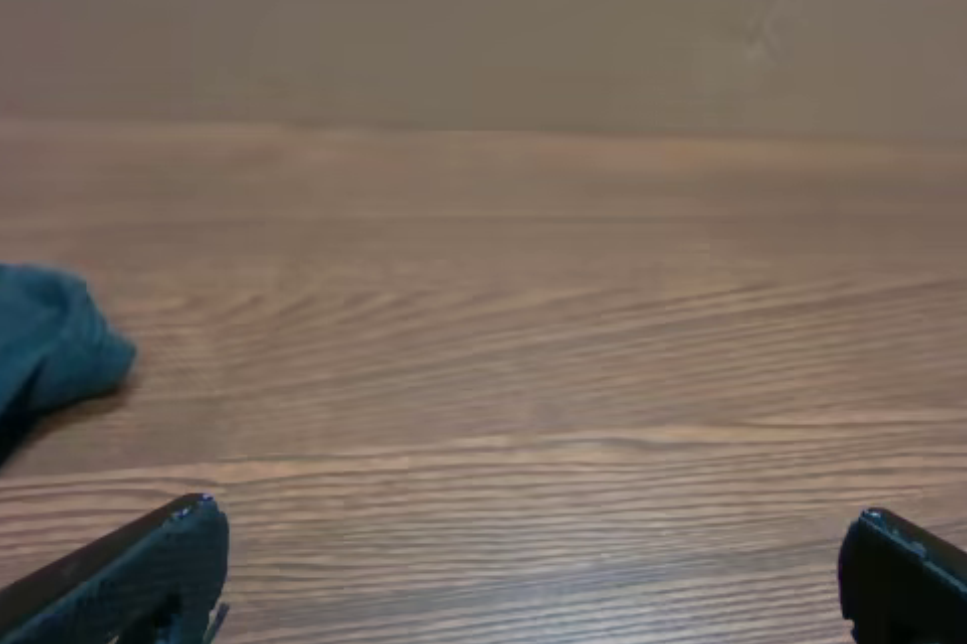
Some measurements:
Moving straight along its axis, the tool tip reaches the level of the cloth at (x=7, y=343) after 6.7 inches.
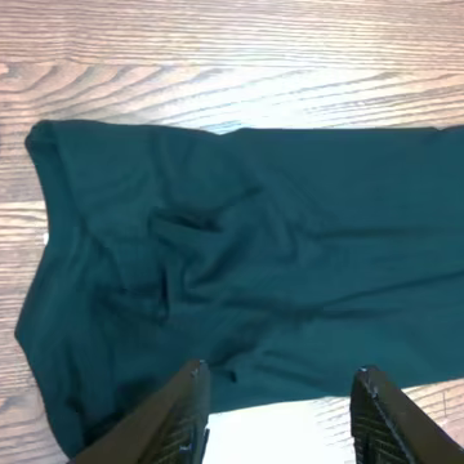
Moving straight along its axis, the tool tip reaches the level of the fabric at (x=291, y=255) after 11.0 inches.
